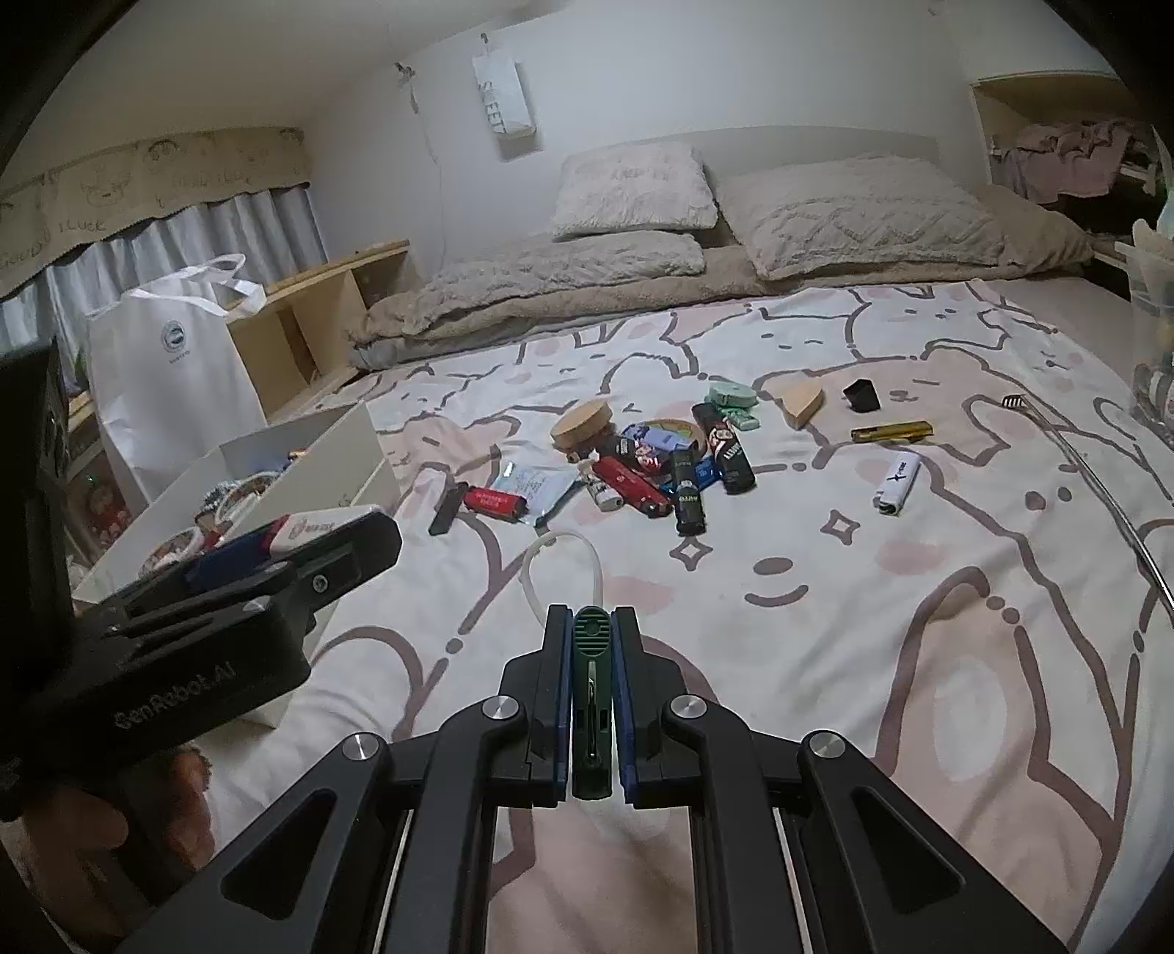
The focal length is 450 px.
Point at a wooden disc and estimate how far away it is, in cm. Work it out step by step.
Pixel: (585, 419)
Edges: (553, 443), (607, 404)
Span in the image = √((607 − 553)² + (443 − 404)²) = 67 px
True span ≈ 6.7 cm
Distance from the camera = focal length × true span / span in the image = 450 × 6.7 / 67 = 45.0 cm
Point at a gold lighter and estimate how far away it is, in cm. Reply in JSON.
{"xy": [915, 428], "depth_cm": 31.4}
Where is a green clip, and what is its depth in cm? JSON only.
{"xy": [593, 624], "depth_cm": 11.5}
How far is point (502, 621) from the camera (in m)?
0.279
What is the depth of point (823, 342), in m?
0.525
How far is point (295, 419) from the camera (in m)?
0.438
